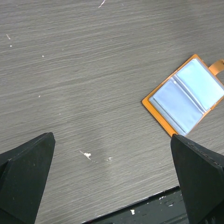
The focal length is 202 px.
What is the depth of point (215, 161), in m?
0.088
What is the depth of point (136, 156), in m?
0.354
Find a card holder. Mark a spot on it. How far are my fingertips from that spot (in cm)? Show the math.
Where the fingertips would meet: at (111, 136), depth ≈ 14.9 cm
Card holder: at (186, 95), depth ≈ 38.1 cm
Forward = object depth − fingertip depth = 38.1 − 14.9 = 23.2 cm
Right of the fingertips ≈ 13.7 cm
Down from the fingertips ≈ -4.9 cm
Total distance = √(forward² + right² + down²) = √(23.2² + 13.7² + (-4.9)²) = 27.4 cm
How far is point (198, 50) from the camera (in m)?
0.421
